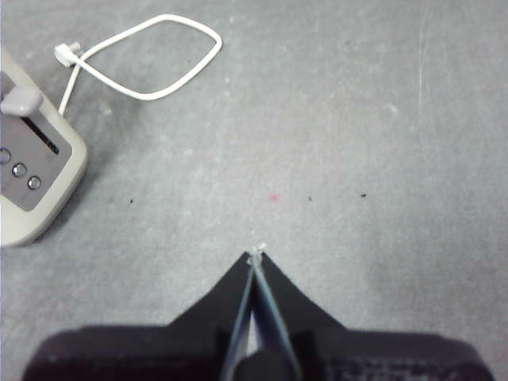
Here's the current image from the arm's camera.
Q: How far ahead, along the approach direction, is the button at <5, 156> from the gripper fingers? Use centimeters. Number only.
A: 18.8
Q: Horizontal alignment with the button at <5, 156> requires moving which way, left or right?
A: left
